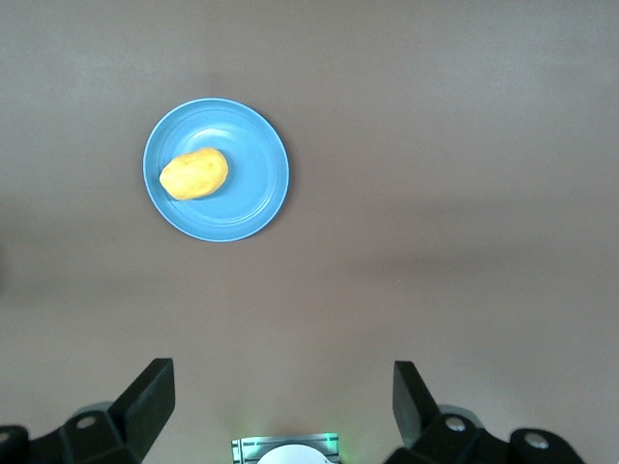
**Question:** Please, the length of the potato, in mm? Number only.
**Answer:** 91

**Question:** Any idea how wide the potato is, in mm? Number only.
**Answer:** 59

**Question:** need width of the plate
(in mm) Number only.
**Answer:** 201

